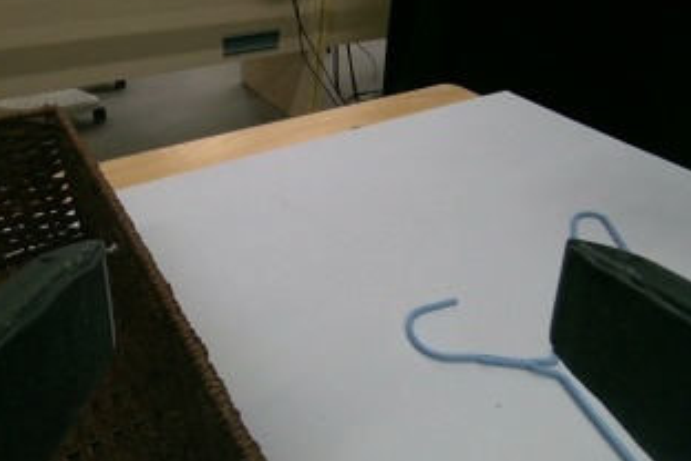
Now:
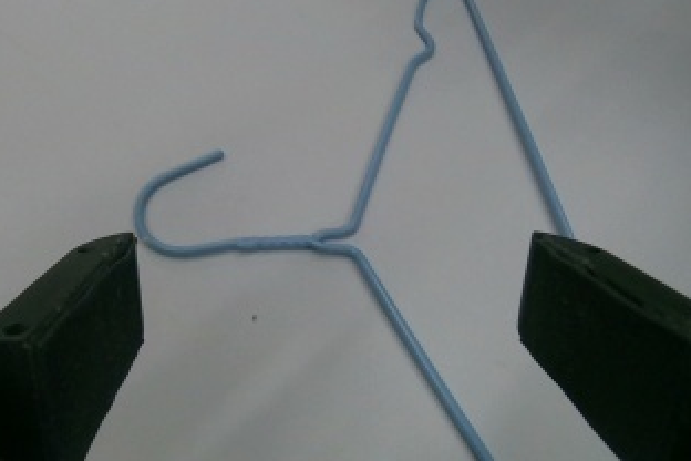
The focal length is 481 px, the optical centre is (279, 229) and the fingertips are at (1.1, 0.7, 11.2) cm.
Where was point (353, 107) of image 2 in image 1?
[540, 282]
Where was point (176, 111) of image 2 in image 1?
[420, 269]
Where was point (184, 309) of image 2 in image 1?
[450, 393]
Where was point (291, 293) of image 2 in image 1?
[521, 395]
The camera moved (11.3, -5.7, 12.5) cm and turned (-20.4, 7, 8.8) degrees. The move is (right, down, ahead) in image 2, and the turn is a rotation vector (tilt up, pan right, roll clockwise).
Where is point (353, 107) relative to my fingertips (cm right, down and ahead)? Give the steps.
Same point in image 1: (540, 282)
Lens distortion: small
With the camera's turn undone = (540, 282) rotated by (20.4, -7, -8.8) degrees = (468, 74)
Shift in x = 468 − 353 = 115 px
Pixels from centre = 468 − 279 = 189 px
Depth = (focal length × move right − pixels from centre × move ahead) ÷ shift = (481 × 11.3 − 189 × 12.5) ÷ 115 = (5435.3 − 2362.5) ÷ 115 = 3072.8 ÷ 115 = 26.7 cm
Right of the camera = (x − centre x) × depth ÷ focal length = (353 − 279) × 26.7 ÷ 481 = 4.1 cm
Down from the camera = (y − centre y) × depth ÷ focal length = (107 − 229) × 26.7 ÷ 481 = -6.8 cm
Offset = (right, down, depth) − fingertips = (4.1, -6.8, 26.7) − (1.1, 0.7, 11.2) = (3.0, -7.5, 15.5) cm
Is that point where the fingertips would close? no
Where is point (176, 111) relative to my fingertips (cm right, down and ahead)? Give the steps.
Same point in image 1: (420, 269)
Lens distortion: small
With the camera's turn undone = (420, 269) rotated by (20.4, -7, -8.8) degrees = (353, 78)
Shift in x = 353 − 176 = 177 px
Pixels from centre = 353 − 279 = 74 px
Depth = (focal length × move right − pixels from centre × move ahead) ÷ shift = (481 × 11.3 − 74 × 12.5) ÷ 177 = (5435.3 − 925) ÷ 177 = 4510.3 ÷ 177 = 25.5 cm
Right of the camera = (x − centre x) × depth ÷ focal length = (176 − 279) × 25.5 ÷ 481 = -5.5 cm
Down from the camera = (y − centre y) × depth ÷ focal length = (111 − 229) × 25.5 ÷ 481 = -6.3 cm
Offset = (right, down, depth) − fingertips = (-5.5, -6.3, 25.5) − (1.1, 0.7, 11.2) = (-6.6, -7.0, 14.3) cm
Is that point where the fingertips would close? no
